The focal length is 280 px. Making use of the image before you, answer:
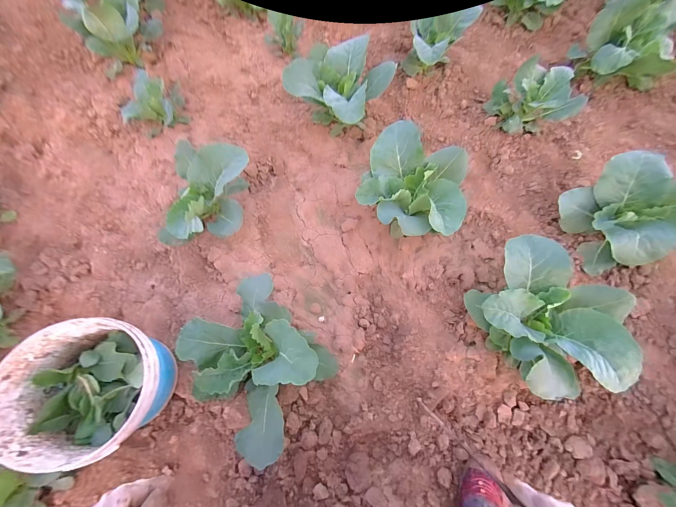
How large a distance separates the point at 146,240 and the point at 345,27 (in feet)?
3.76

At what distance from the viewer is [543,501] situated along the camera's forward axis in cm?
35.0

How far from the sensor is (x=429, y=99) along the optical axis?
101.5 centimetres

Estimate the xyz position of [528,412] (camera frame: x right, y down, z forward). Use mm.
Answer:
(419, 350, 625)

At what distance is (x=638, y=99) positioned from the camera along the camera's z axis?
1.02 m

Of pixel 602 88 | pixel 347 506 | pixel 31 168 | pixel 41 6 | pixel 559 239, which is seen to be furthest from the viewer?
pixel 41 6

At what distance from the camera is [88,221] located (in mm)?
800

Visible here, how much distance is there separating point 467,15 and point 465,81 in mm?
193

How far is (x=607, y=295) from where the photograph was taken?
0.58 meters

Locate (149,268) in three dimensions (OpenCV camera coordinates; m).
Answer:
(-0.490, 0.039, 0.739)

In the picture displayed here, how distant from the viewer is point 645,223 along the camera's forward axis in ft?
2.25

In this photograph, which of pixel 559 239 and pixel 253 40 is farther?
pixel 253 40

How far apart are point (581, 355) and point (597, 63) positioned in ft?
3.40

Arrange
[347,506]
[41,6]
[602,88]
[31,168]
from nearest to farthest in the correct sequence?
[347,506] < [31,168] < [602,88] < [41,6]

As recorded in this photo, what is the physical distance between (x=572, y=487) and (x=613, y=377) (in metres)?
0.25

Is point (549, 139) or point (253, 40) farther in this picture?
point (253, 40)

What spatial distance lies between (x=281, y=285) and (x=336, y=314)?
6.19 inches

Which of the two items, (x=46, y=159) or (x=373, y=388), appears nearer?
(x=373, y=388)

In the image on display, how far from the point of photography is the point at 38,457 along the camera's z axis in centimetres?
42.5

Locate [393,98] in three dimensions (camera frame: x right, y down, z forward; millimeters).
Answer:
(202, -564, 1033)

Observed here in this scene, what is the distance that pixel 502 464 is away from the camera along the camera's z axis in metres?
0.58

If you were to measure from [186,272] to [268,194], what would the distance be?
32.4 centimetres

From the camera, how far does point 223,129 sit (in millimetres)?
953
